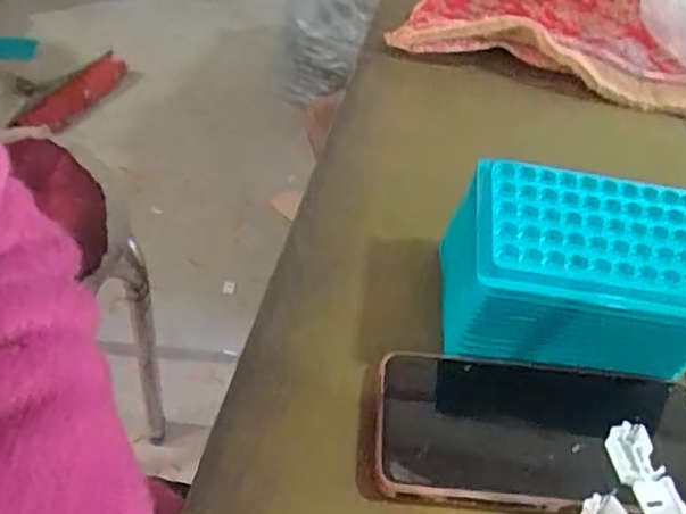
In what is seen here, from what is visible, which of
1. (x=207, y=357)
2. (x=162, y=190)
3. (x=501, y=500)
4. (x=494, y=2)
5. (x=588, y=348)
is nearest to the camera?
(x=501, y=500)

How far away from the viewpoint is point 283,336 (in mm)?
392

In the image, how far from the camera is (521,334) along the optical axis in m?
0.35

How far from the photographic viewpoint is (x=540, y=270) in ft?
1.09

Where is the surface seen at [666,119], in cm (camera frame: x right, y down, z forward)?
(26.4, -11.2, 56.7)

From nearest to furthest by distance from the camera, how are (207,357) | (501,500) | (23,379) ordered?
(23,379)
(501,500)
(207,357)

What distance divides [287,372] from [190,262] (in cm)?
104.5

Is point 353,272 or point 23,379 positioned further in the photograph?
point 353,272

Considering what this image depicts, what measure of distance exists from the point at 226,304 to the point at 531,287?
1008mm

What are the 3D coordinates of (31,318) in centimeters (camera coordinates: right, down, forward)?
(-11.6, 2.3, 27.1)

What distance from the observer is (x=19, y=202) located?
30.3 centimetres

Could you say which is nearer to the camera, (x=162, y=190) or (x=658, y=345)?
(x=658, y=345)

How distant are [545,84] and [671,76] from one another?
11.7 centimetres

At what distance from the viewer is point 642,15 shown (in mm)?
659

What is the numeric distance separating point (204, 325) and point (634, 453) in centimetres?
98.8

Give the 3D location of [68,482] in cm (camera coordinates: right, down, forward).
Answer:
(-8.6, 7.1, 22.7)

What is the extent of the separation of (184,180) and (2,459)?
1311 mm

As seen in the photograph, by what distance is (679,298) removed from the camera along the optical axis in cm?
33.3

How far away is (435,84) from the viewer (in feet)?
1.92

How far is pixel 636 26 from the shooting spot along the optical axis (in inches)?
26.60

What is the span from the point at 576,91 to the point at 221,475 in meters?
0.43

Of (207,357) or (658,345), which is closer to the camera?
(658,345)

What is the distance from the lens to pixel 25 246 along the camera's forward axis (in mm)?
292
